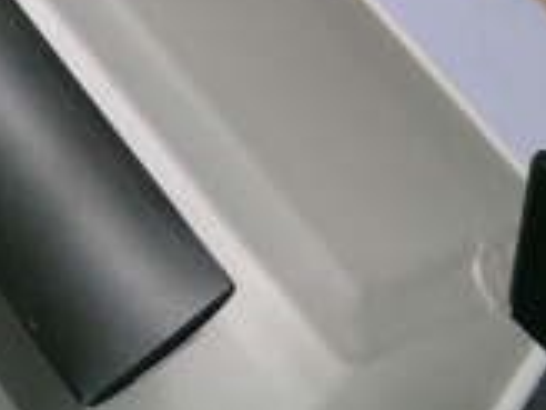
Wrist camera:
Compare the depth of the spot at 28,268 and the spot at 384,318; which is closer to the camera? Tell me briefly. The spot at 28,268, it seems.
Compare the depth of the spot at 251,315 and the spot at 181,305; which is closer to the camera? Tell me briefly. The spot at 181,305, it seems.
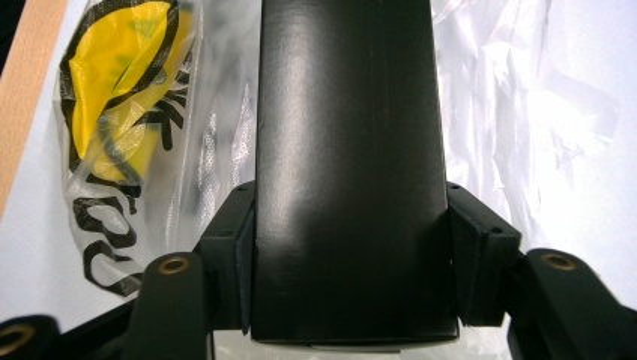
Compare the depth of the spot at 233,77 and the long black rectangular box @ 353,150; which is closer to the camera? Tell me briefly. The long black rectangular box @ 353,150, it seems.
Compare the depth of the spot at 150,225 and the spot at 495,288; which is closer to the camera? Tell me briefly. The spot at 495,288, it seems.
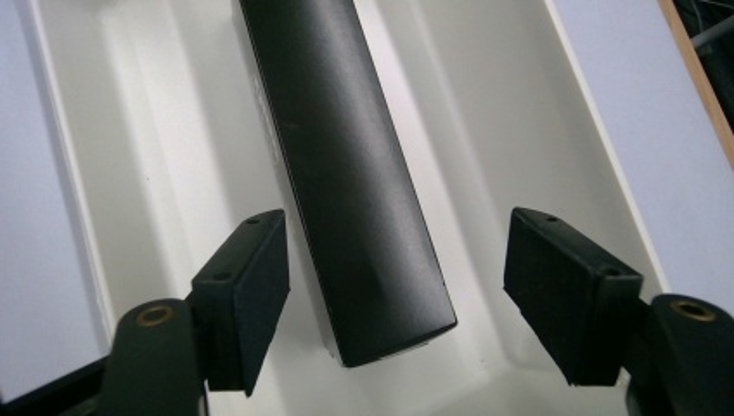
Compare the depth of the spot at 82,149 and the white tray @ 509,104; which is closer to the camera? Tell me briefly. The spot at 82,149, it seems.
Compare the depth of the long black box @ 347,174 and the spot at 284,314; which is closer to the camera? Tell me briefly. The long black box @ 347,174, it seems.
